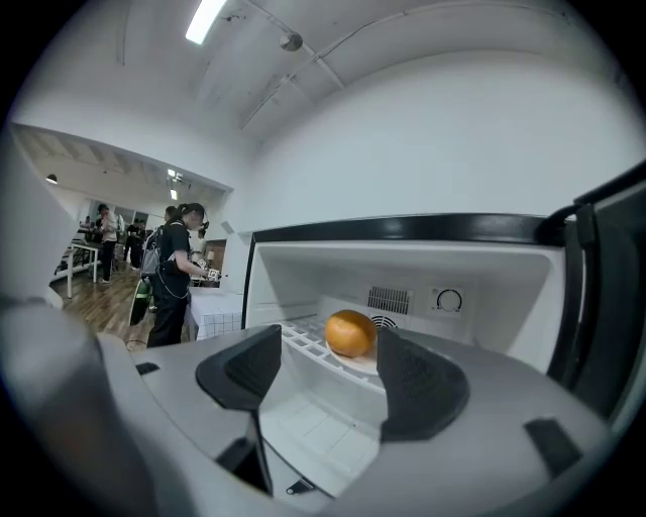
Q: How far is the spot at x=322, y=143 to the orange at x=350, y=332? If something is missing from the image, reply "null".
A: 1509 mm.
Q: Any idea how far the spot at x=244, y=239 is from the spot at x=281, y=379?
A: 2064 mm.
